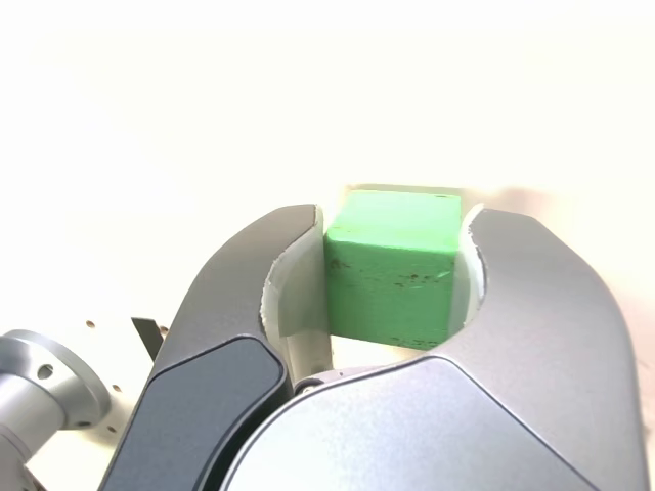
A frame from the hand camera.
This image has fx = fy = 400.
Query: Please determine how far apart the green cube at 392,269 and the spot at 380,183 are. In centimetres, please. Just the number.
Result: 6.1
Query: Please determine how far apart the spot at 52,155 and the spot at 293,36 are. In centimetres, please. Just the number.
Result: 14.9
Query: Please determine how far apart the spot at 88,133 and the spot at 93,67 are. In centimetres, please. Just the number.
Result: 3.4
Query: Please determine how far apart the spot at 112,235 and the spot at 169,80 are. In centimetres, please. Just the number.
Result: 10.3
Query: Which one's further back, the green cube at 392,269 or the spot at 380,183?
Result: spot at 380,183
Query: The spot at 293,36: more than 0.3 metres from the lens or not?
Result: No
